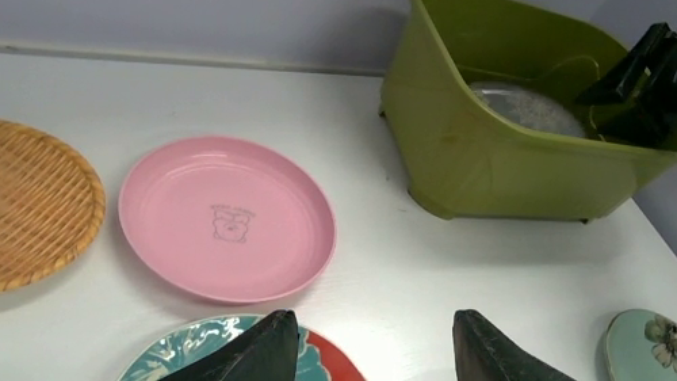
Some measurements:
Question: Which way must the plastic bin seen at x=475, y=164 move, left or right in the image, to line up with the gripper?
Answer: left

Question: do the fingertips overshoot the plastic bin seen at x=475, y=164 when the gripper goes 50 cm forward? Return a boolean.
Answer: True

